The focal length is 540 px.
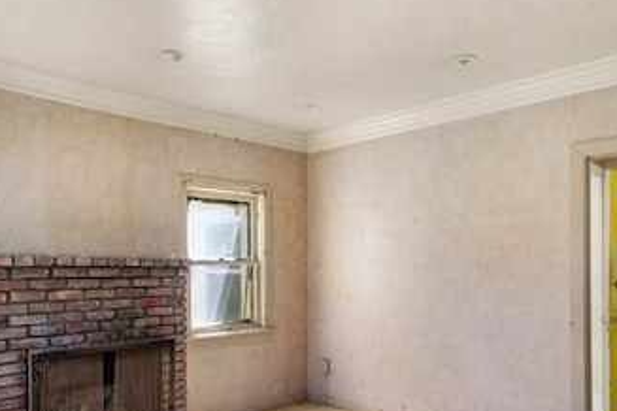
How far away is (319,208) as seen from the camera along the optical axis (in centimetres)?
545

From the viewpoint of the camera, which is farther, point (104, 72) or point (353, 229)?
point (353, 229)

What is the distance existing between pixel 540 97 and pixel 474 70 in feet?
1.97

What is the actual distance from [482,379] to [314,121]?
2644 mm

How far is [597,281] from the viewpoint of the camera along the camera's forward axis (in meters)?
3.95

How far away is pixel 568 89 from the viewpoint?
12.7 feet

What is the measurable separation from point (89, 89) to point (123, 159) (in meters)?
0.54

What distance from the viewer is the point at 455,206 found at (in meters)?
4.41

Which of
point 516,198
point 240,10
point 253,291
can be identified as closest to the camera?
point 240,10

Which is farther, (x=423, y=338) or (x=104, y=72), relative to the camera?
(x=423, y=338)

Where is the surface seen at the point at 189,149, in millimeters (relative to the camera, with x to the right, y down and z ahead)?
(-1016, -450, 4617)

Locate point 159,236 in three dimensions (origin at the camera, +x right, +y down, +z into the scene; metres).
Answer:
(-1.21, 0.27, 4.30)

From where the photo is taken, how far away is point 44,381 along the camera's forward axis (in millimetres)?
3359

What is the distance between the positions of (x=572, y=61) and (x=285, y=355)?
3435 mm

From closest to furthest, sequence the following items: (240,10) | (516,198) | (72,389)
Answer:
(240,10), (72,389), (516,198)

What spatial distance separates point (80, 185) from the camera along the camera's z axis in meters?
3.87

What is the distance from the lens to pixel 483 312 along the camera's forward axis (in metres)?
4.14

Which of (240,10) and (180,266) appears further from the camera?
(180,266)

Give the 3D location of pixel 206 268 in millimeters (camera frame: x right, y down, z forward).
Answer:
(-919, 581, 4751)

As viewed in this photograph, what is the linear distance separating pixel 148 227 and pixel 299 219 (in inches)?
66.8

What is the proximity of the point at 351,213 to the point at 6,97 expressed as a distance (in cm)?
298

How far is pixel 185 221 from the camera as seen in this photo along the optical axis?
4516 millimetres

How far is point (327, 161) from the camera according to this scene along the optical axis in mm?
5438
